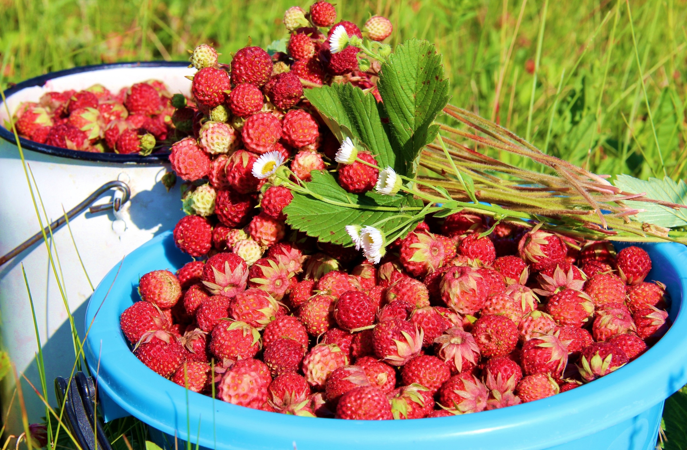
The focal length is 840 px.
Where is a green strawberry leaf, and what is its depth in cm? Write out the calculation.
Pixel: (344, 215)
Edge pixels: (284, 208), (418, 211)
Span in the image = sqrt((418 - 284)^2 + (211 - 208)^2) = 134 px
True span: about 4.4 cm
Distance from the camera = focal length * true span / span in the image = 840 * 4.4 / 134 = 27.6 cm
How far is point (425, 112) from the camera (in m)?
0.270
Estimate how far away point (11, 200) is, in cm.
33.8
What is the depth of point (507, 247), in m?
0.306
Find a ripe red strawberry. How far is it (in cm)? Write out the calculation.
Pixel: (364, 405)
Edge pixels: (337, 405), (390, 405)
Span in the image = 390 - 337 = 53 px
True span: about 1.4 cm
Distance from the camera = focal length * true span / span in the image = 840 * 1.4 / 53 = 22.2 cm
